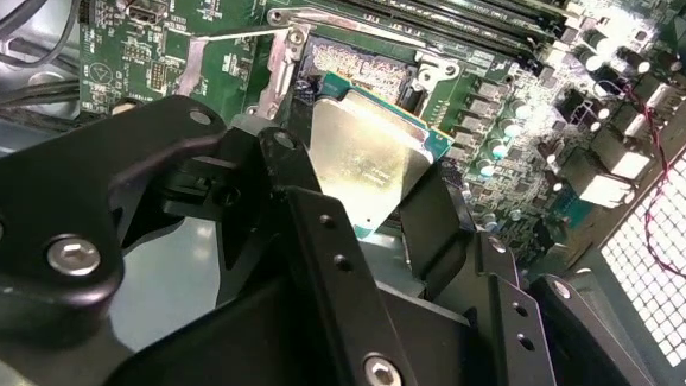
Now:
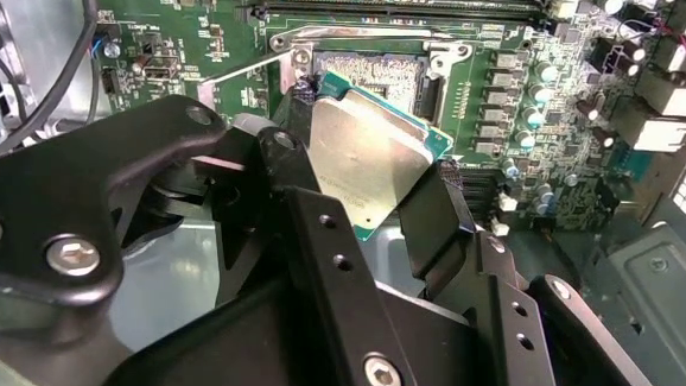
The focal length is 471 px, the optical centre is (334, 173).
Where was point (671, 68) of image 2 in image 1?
[627, 132]
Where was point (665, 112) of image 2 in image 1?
[613, 170]
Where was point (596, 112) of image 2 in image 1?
[554, 157]
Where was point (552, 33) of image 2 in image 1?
[536, 75]
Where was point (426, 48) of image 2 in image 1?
[418, 59]
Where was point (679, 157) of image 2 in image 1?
[614, 214]
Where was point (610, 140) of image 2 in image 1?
[559, 185]
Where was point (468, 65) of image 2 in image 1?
[451, 86]
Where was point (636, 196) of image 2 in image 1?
[569, 241]
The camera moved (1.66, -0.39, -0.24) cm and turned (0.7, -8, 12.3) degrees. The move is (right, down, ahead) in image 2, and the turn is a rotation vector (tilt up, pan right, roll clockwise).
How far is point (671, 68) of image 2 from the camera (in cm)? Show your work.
In image 1: (627, 132)
Lens distortion: small
Without the rotation = (627, 132) rotated by (-0.7, 8, -12.3) degrees = (709, 59)
Parallax in x = 709 - 671 = 38 px
Pixels from centre = 709 - 334 = 375 px
Depth = (focal length * move right - pixels from centre * move ahead) / parallax = (471 * 1.66 - 375 * (-0.24)) / 38 = (781.86 - (-90)) / 38 = 871.86 / 38 = 22.9 cm
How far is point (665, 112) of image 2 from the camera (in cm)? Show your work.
In image 1: (613, 170)
Lens distortion: small
Without the rotation = (613, 170) rotated by (-0.7, 8, -12.3) degrees = (702, 103)
Parallax in x = 702 - 665 = 37 px
Pixels from centre = 702 - 334 = 368 px
Depth = (focal length * move right - pixels from centre * move ahead) / parallax = (471 * 1.66 - 368 * (-0.24)) / 37 = (781.86 - (-88.32)) / 37 = 870.18 / 37 = 23.5 cm
